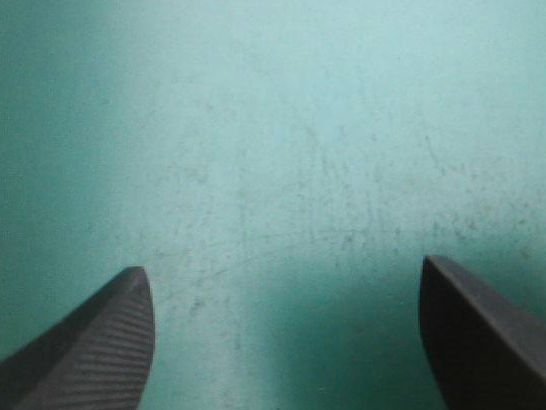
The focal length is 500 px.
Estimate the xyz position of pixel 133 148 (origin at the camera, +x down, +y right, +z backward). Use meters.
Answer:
(-0.033, -0.080, -0.287)

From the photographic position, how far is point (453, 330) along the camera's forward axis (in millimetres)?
101

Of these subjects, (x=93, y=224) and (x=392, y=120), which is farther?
(x=392, y=120)

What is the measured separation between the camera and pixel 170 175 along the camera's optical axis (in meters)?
0.29

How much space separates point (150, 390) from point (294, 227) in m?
0.12

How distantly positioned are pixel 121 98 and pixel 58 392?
0.789 feet

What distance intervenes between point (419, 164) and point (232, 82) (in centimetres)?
13.9

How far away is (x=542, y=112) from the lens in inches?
14.74

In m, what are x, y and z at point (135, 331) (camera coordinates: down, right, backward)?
(0.027, -0.029, -0.109)

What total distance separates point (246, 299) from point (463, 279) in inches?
7.64

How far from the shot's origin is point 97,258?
0.879ft

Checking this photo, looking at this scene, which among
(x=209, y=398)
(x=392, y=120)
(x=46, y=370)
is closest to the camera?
(x=46, y=370)

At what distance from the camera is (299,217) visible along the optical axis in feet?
1.01

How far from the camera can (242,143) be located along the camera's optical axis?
307 mm

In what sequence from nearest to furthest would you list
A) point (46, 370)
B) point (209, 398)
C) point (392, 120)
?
point (46, 370)
point (209, 398)
point (392, 120)

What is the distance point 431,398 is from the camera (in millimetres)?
295

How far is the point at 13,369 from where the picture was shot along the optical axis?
79mm

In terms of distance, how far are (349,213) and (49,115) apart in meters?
0.18

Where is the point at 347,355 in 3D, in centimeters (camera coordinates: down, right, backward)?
(8.5, 4.2, -29.2)

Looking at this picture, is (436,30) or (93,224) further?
(436,30)

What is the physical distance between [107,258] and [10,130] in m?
0.09

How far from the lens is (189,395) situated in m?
0.27
